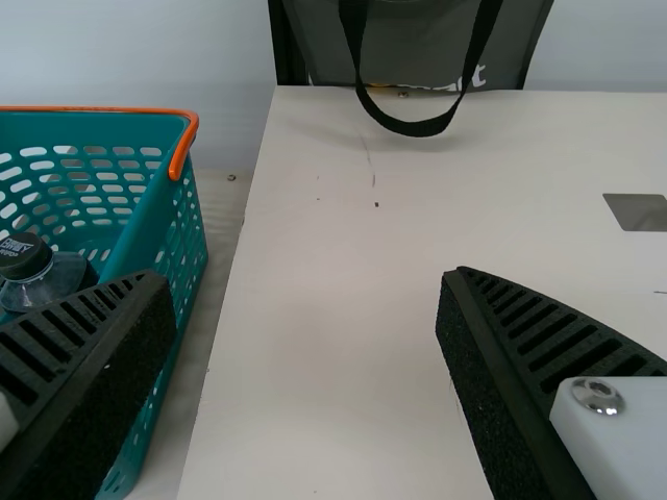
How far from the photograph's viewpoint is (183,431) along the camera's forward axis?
39.6 centimetres

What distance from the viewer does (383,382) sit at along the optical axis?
28.7 cm

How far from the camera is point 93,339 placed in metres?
0.086

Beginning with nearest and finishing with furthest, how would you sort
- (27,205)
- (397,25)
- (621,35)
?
(397,25), (27,205), (621,35)

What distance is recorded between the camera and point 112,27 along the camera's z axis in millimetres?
648

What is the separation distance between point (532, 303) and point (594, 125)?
49.6cm

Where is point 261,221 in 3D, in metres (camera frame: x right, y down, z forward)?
(-0.069, -0.021, 0.386)

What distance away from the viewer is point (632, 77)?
71.2 centimetres

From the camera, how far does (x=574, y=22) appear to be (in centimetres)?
64.5

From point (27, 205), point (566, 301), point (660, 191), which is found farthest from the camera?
point (27, 205)

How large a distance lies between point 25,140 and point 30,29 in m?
0.346

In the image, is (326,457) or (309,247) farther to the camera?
(309,247)

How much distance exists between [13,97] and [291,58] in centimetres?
58.2

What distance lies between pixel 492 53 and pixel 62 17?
0.653 meters

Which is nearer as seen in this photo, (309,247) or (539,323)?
(539,323)

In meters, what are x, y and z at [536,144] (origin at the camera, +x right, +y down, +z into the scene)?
(0.231, -0.114, 0.461)

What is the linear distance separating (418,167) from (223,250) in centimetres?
27.6

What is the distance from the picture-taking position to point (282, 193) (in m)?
0.410

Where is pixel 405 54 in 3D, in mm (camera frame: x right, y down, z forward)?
(75, -197, 421)

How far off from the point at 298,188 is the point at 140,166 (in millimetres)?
204

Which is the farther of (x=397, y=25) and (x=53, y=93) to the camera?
(x=53, y=93)

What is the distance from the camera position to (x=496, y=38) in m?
0.445

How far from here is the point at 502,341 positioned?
0.285ft
